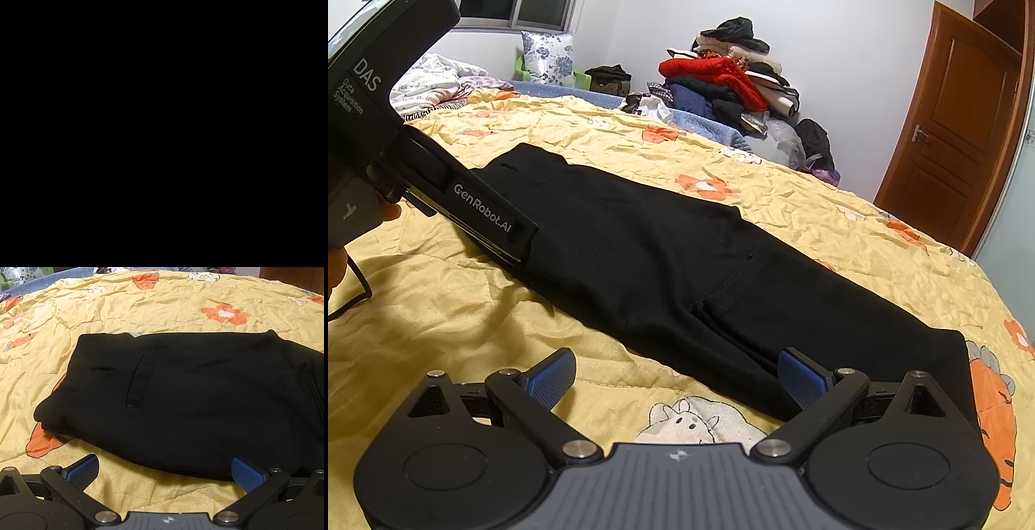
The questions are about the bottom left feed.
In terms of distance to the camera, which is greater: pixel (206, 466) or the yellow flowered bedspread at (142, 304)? the yellow flowered bedspread at (142, 304)
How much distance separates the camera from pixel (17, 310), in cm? 52.6 centimeters
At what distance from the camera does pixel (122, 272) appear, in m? 0.679 meters
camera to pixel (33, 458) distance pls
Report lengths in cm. 18.1 centimeters
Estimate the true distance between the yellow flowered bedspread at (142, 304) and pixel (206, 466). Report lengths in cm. 38.0 centimeters
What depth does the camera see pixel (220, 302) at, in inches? 16.4 inches
